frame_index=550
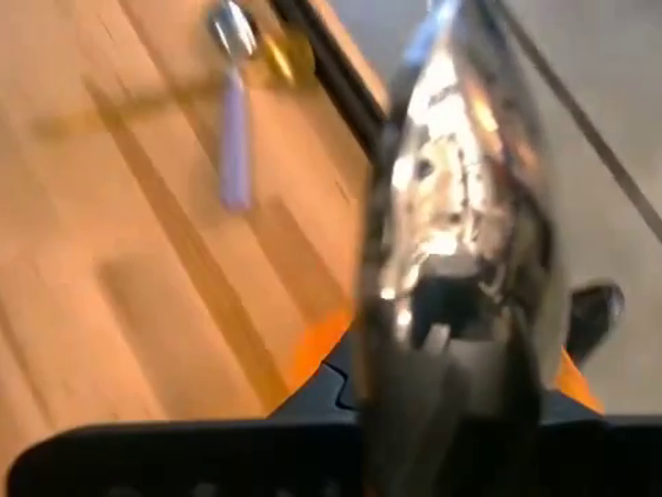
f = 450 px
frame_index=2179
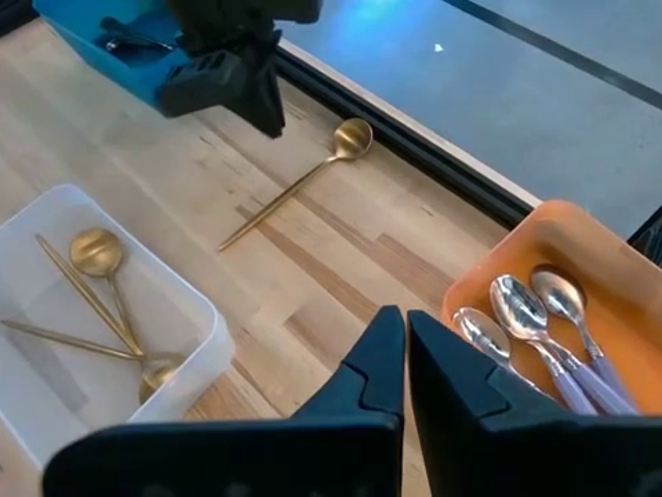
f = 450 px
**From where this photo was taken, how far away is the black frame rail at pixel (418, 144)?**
approximately 1.3 ft

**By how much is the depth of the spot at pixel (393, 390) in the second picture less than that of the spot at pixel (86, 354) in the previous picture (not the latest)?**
0.6 ft

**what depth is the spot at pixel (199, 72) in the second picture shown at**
approximately 1.0 ft

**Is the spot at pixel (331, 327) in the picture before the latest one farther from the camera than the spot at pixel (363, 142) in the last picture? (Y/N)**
N

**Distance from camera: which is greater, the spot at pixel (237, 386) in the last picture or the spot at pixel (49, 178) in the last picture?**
the spot at pixel (49, 178) in the last picture

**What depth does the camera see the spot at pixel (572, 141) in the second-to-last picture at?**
approximately 5.1 ft

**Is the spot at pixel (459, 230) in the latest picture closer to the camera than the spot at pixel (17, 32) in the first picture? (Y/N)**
N

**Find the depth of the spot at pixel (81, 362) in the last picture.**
approximately 1.2 ft

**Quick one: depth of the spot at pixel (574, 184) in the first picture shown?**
approximately 4.9 ft

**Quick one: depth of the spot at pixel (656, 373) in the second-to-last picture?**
approximately 4.4 ft

